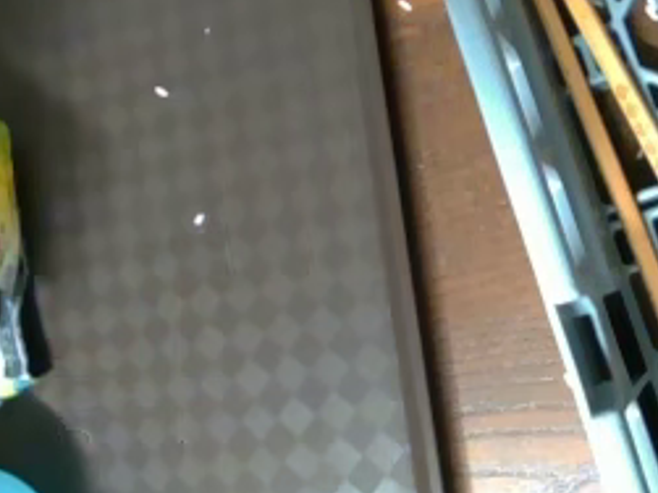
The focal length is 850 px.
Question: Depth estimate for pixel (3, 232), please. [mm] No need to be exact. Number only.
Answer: 406

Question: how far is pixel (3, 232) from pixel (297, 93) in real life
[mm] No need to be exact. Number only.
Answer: 158

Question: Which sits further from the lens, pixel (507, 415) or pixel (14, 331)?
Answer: pixel (14, 331)

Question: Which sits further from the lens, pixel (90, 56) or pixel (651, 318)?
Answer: pixel (90, 56)

